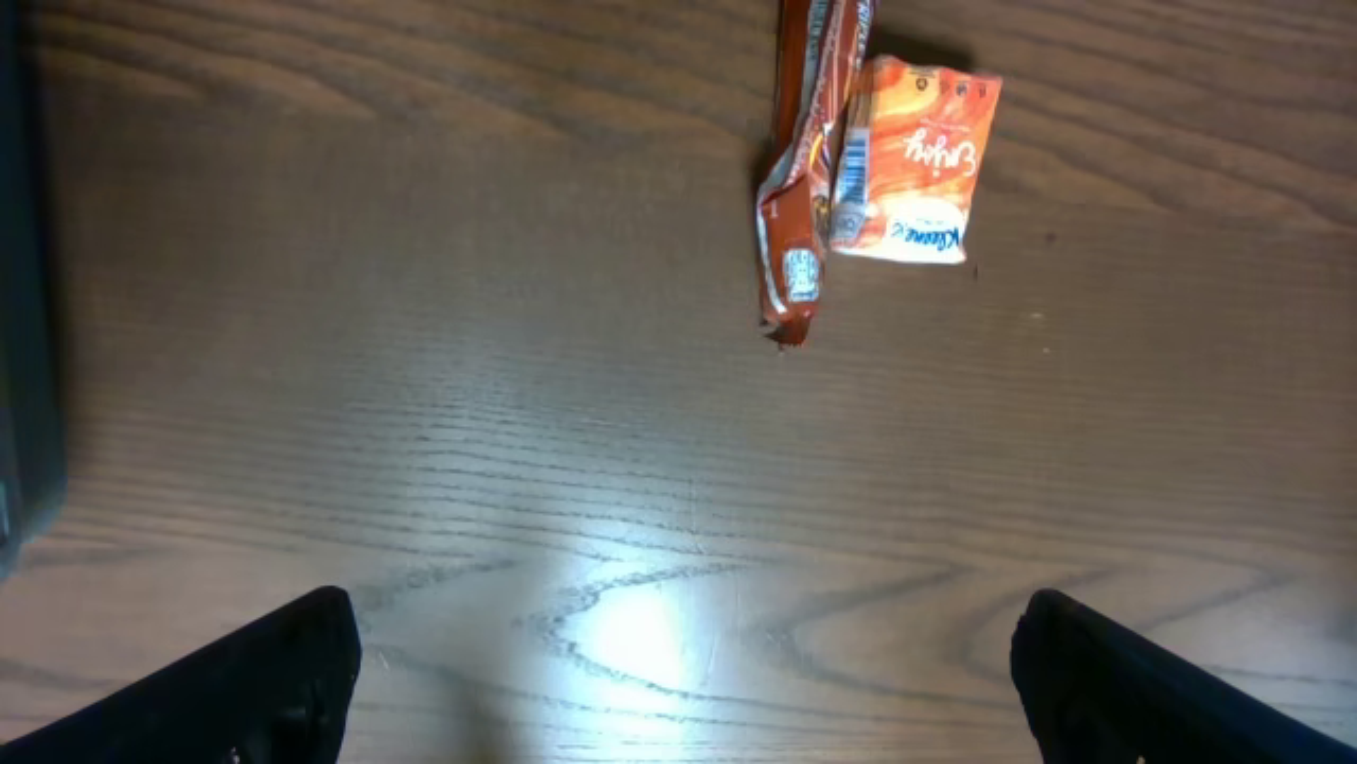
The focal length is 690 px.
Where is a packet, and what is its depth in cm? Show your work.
Location: (921, 115)
Endpoints: (895, 259), (930, 69)
Apparent span = √((930 − 895)² + (259 − 69)²) = 193 px
True span ≈ 7.1 cm
Distance = focal length × true span / apparent span = 690 × 7.1 / 193 = 25.4 cm
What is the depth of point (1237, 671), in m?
0.38
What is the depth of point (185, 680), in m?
0.07
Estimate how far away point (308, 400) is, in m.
0.28
